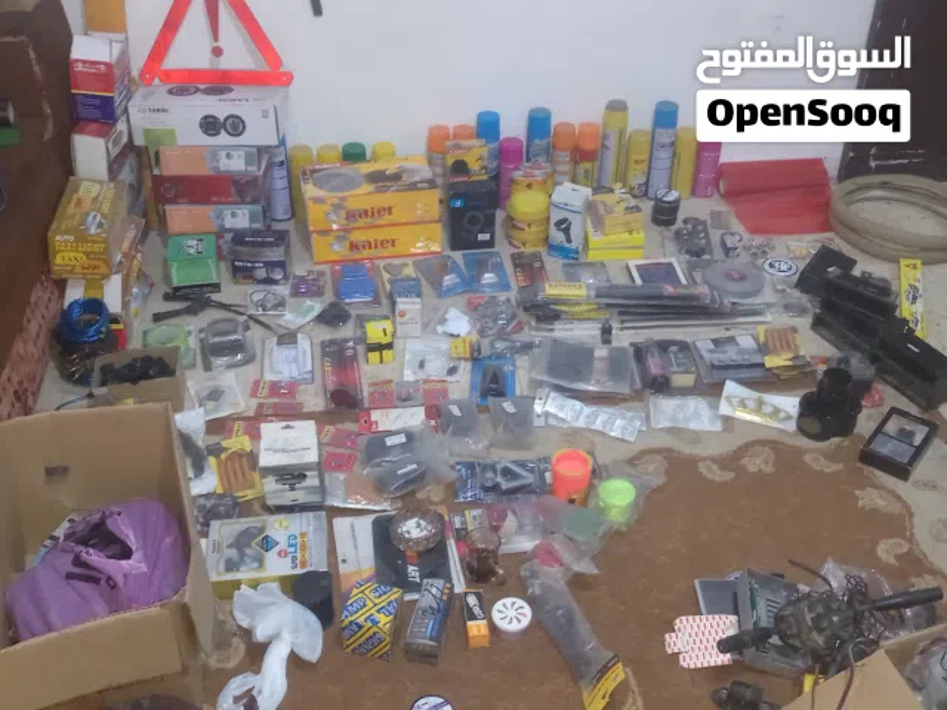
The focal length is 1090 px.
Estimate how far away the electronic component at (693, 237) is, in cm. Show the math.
Edges: (693, 216), (693, 257)
True span: about 10.9 cm
Span in pixels = 257 - 216 = 41 px
Depth = focal length * true span / span in pixels = 1090 * 10.9 / 41 = 289.8 cm
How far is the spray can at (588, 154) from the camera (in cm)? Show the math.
Edges: (590, 121), (585, 186)
True span: about 18.5 cm
Span in pixels = sqrt((590 - 585)^2 + (186 - 121)^2) = 65 px
Depth = focal length * true span / span in pixels = 1090 * 18.5 / 65 = 310.2 cm
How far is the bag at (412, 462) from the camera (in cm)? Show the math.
Edges: (362, 472), (445, 446)
True span: about 17.7 cm
Span in pixels = sqrt((445 - 362)^2 + (472 - 446)^2) = 87 px
Depth = focal length * true span / span in pixels = 1090 * 17.7 / 87 = 221.8 cm
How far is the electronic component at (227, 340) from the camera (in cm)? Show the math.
Edges: (199, 343), (254, 343)
True span: about 12.8 cm
Span in pixels = 254 - 199 = 55 px
Depth = focal length * true span / span in pixels = 1090 * 12.8 / 55 = 253.7 cm
